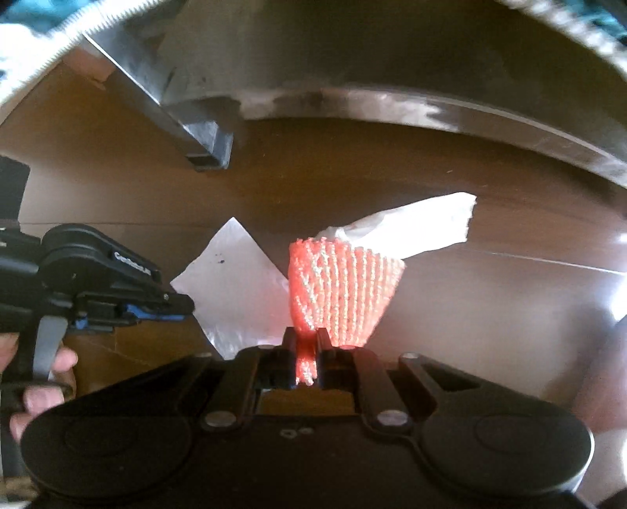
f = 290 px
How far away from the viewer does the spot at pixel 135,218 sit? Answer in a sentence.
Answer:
The spot at pixel 135,218 is at a depth of 26.0 centimeters.
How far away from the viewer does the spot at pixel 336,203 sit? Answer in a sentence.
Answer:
The spot at pixel 336,203 is at a depth of 23.3 centimeters.
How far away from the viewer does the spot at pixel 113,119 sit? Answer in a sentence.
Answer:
The spot at pixel 113,119 is at a depth of 28.0 centimeters.
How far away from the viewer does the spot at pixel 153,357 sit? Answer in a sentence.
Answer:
The spot at pixel 153,357 is at a depth of 24.7 centimeters.
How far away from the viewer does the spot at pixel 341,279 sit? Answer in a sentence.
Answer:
The spot at pixel 341,279 is at a depth of 14.3 centimeters.
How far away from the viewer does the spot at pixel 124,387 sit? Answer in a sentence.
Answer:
The spot at pixel 124,387 is at a depth of 6.1 centimeters.
